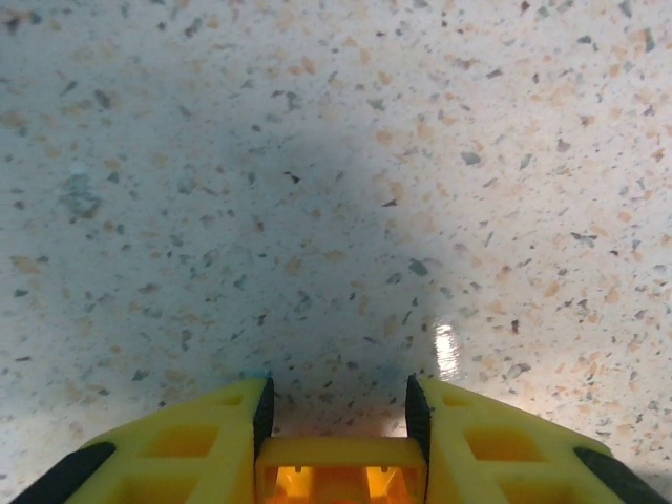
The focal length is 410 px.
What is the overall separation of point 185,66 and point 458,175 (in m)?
0.06

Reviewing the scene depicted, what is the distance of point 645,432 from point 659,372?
0.71 inches

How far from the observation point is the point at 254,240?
0.09 metres

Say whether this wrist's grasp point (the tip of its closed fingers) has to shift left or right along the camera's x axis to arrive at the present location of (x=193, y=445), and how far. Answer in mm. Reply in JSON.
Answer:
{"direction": "left", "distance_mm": 26}

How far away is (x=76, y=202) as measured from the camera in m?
0.08

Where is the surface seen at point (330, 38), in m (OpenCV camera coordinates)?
(-0.001, -0.042, 0.080)

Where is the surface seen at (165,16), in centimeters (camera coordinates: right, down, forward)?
(-3.2, -4.4, 7.6)

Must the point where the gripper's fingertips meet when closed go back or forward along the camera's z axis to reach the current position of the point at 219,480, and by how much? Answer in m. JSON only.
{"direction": "back", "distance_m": 0.039}

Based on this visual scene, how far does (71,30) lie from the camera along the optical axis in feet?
0.25

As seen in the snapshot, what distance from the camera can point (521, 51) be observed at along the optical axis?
8.5cm

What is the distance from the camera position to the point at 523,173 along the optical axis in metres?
0.09

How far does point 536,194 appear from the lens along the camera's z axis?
9.2 centimetres

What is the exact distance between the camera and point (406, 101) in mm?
84

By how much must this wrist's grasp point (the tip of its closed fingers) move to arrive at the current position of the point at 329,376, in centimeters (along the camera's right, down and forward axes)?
(-0.3, -0.5, 0.3)

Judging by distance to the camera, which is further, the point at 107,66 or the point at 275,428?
the point at 275,428

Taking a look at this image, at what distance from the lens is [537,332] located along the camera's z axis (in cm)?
10.0

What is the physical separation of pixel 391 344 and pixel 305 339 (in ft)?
0.07

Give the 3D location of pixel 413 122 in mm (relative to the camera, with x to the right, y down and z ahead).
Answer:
(16, -27, 85)

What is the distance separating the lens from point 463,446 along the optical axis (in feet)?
0.20

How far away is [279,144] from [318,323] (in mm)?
40

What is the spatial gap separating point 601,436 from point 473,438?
6.5 centimetres

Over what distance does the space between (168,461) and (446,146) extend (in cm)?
7.7

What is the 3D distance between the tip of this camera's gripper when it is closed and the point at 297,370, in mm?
12

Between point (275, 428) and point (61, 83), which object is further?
point (275, 428)
